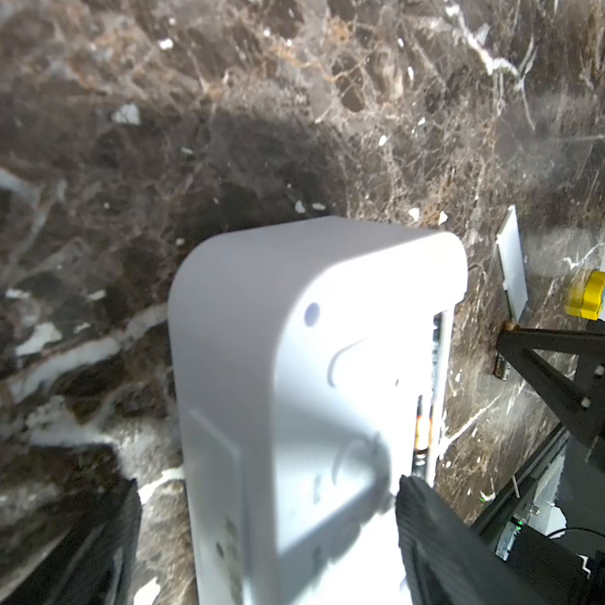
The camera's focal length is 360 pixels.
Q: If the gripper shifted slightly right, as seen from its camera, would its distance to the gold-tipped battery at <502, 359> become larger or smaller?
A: Smaller.
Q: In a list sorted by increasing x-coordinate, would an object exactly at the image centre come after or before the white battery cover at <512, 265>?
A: Before.
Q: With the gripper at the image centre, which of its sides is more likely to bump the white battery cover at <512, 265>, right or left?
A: Right.
